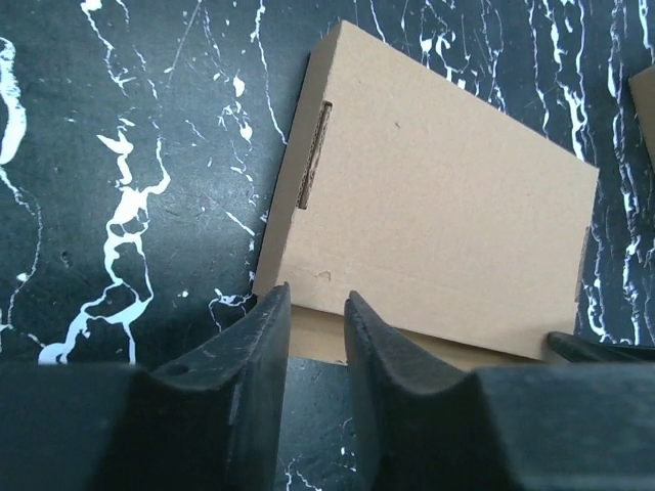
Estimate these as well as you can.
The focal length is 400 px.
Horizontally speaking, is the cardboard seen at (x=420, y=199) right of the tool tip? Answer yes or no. Yes
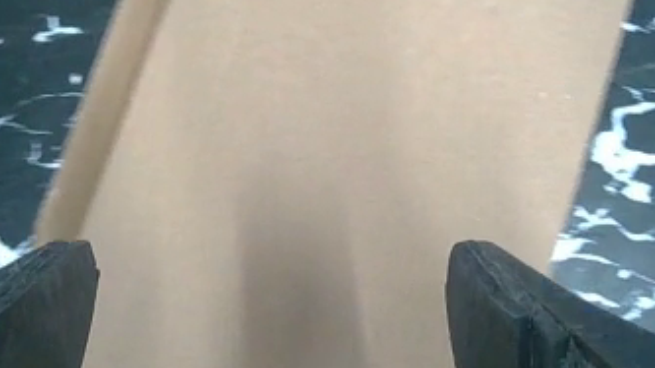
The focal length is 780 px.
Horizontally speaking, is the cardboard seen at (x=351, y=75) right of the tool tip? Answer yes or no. Yes
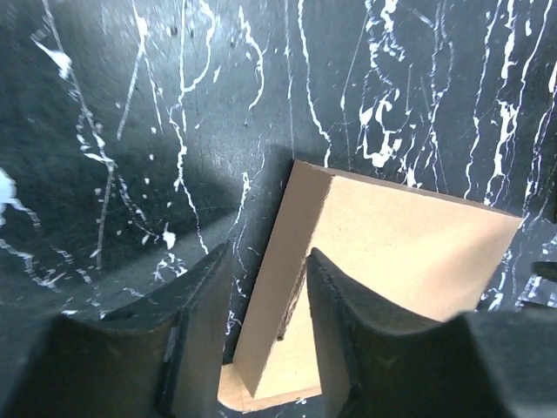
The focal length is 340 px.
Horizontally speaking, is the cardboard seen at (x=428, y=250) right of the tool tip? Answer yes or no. Yes
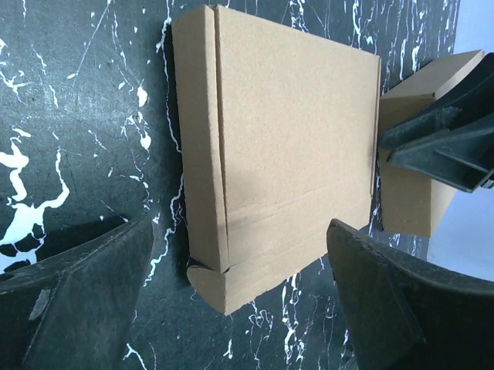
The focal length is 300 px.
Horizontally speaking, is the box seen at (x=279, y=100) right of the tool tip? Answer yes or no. Yes
